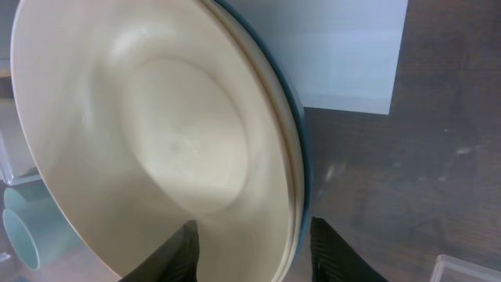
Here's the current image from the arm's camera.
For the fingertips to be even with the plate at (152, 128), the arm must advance 5 in.
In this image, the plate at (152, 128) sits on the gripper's left.
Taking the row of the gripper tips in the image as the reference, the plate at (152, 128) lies above it.
